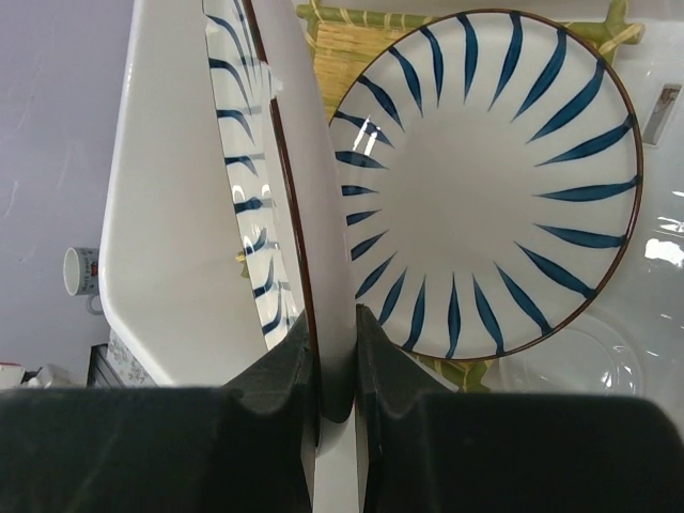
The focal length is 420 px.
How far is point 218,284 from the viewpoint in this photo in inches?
12.96

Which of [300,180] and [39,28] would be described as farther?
[39,28]

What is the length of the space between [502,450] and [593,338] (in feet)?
0.702

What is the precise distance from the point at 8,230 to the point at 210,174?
487mm

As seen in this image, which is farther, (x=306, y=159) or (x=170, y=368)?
(x=170, y=368)

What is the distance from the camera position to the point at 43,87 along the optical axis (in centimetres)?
57.7

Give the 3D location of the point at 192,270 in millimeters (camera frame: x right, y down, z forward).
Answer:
(-115, 7, 323)

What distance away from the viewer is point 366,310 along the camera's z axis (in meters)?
0.136

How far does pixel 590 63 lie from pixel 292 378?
0.694ft

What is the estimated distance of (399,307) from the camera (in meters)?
0.280

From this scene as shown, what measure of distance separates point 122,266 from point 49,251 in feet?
1.552

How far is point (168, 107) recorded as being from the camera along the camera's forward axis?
0.286m

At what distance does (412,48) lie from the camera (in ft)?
0.856

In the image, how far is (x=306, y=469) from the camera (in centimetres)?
8.1

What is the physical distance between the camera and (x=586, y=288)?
202mm

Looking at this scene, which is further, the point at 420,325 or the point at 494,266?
the point at 420,325

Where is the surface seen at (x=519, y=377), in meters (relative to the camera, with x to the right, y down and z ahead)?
(0.100, 0.066, 0.235)
